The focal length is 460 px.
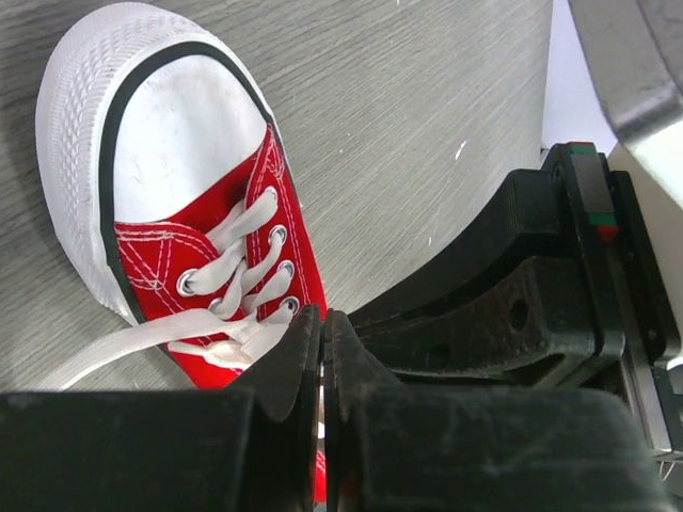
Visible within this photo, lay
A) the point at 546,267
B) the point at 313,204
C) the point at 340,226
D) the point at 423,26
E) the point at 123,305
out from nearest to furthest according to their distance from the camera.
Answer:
the point at 546,267 → the point at 123,305 → the point at 313,204 → the point at 340,226 → the point at 423,26

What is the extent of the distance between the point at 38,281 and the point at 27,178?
0.111 ft

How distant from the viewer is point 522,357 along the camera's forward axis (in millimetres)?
105

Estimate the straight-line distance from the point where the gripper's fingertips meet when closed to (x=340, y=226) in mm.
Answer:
146

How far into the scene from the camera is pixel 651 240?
10.8cm

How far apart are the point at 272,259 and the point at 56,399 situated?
0.15 metres

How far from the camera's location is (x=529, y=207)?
116 millimetres

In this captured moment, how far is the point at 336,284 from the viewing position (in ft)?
0.98

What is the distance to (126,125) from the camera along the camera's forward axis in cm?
11.8

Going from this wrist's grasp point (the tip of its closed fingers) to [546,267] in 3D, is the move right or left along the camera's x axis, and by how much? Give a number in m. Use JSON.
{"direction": "right", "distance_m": 0.054}

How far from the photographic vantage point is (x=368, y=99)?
0.28 meters

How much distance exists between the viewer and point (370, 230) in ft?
1.05

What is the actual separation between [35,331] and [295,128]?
0.483ft

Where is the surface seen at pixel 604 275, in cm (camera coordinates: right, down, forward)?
(5.9, 0.4, 10.4)

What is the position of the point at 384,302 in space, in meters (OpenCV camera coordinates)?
(0.015, 0.016, 0.160)

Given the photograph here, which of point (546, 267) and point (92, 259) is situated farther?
point (92, 259)

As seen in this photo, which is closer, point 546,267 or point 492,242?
point 546,267

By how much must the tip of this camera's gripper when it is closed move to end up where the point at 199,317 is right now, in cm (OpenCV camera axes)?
(-3.9, 0.2, 0.2)

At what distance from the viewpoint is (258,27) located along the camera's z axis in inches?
7.93

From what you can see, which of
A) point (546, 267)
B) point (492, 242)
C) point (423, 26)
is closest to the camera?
point (546, 267)

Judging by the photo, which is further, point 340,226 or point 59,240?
point 340,226

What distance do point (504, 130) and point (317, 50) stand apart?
335 mm

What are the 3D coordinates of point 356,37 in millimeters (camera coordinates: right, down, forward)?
(9, -124, 261)

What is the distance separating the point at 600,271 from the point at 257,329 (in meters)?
0.12

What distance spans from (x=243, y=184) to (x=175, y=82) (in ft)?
0.15

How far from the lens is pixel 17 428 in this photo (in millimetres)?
32

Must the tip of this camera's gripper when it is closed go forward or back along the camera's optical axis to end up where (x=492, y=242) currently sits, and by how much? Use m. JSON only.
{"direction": "back", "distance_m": 0.023}
